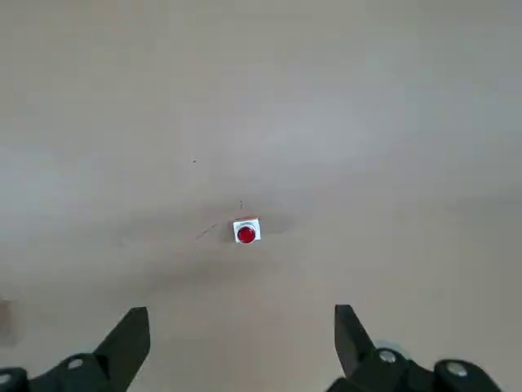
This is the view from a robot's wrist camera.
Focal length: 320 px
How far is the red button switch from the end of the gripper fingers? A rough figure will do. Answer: Approximately 28 cm
